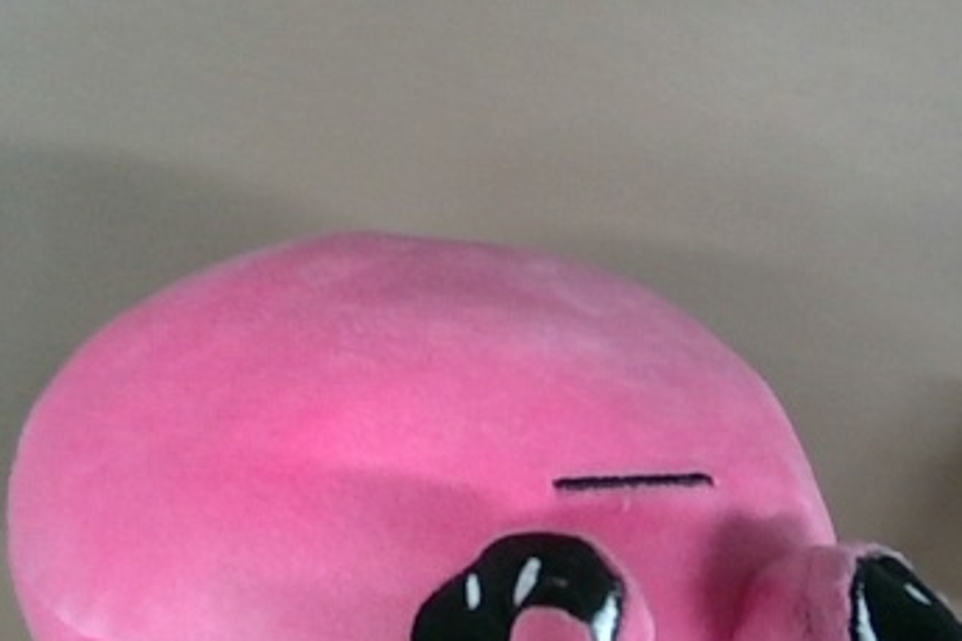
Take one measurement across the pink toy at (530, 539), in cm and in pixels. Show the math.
Real span ≈ 15.0 cm
Endpoints: (13, 511), (899, 559)
Span in pixels = √((899 - 13)² + (559 - 511)²) = 887 px
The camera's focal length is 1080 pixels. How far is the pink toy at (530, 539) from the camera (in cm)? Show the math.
Distance from the camera = focal length · real span / span in pixels = 1080 · 15.0 / 887 = 18.3 cm
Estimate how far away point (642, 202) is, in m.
0.472
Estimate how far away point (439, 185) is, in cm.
44.8
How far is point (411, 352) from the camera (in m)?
0.194
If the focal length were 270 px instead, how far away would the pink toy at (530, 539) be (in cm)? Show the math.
Distance from the camera = focal length · real span / span in pixels = 270 · 15.0 / 887 = 4.6 cm
